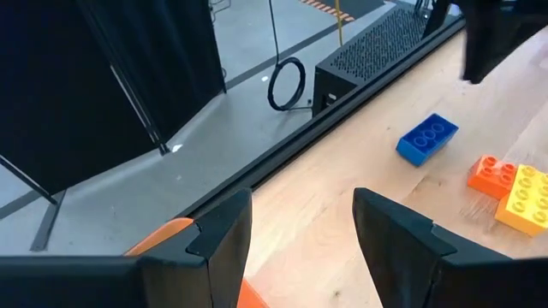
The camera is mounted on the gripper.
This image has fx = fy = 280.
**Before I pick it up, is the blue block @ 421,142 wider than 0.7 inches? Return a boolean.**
True

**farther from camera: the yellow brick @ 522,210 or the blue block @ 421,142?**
Looks like the blue block.

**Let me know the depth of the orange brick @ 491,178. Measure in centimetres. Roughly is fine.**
Around 27 centimetres.

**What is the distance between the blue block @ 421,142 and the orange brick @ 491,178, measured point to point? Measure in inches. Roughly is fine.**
Somewhere around 3 inches.

